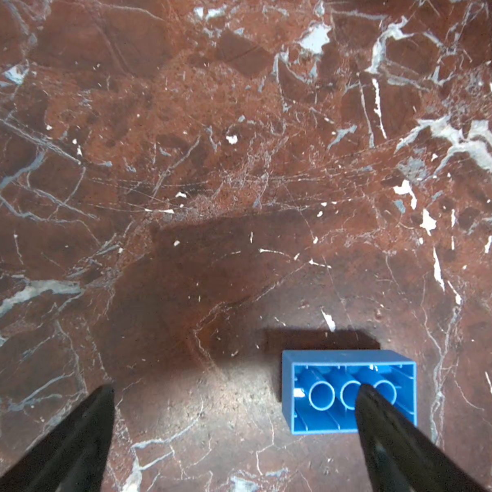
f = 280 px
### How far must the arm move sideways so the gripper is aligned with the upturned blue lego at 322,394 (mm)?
46 millimeters to the right.

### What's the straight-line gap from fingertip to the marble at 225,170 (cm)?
11.1 centimeters.

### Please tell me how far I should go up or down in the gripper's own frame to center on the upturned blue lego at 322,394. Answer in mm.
37 millimeters down.

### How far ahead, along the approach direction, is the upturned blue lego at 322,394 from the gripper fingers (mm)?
30 millimeters.

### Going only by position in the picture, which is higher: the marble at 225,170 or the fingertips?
The marble at 225,170.

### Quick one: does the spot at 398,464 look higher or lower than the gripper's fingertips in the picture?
Lower.

